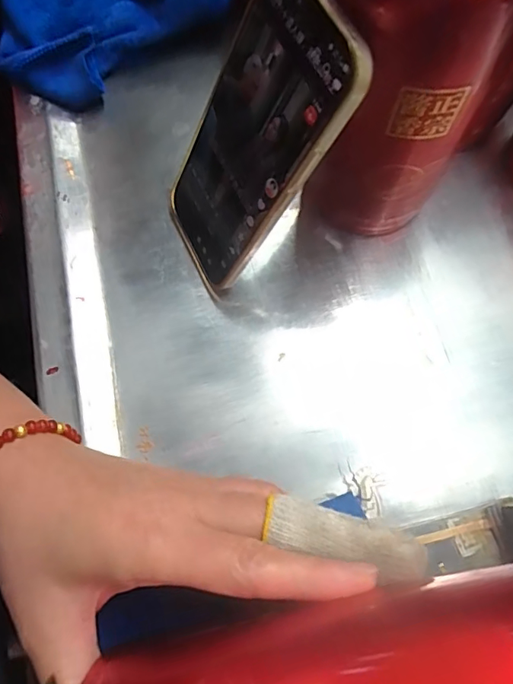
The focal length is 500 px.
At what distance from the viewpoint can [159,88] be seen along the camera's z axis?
0.351 meters

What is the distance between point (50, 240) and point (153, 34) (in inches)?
6.31

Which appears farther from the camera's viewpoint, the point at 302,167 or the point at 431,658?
the point at 302,167

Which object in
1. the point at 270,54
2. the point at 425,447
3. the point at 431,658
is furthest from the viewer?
the point at 425,447

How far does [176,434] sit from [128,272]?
0.355 ft

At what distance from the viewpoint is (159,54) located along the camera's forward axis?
0.346 m

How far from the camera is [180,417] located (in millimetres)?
287

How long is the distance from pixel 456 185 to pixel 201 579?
11.26 inches

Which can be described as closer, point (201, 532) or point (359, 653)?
point (359, 653)

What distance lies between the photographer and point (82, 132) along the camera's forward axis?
1.126 feet

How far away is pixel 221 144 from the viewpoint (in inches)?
10.45

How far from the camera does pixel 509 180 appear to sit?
1.079 feet

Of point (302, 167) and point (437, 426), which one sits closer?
point (302, 167)

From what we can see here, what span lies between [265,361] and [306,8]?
17.8cm

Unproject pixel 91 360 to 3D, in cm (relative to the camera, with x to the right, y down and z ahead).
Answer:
(-9.7, 1.1, 29.4)

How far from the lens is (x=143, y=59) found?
0.347 m

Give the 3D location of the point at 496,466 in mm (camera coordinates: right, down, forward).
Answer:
(132, 68, 277)

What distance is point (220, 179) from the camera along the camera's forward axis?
0.274 metres

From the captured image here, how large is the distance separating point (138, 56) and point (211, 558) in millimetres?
330

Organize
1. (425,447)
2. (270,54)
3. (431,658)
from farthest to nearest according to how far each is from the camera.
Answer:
(425,447)
(270,54)
(431,658)

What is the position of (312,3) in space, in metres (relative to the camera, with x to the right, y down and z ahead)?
(0.021, -0.129, 0.187)

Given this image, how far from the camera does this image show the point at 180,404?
0.290 meters

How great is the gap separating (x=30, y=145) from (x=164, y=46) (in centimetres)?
11.7
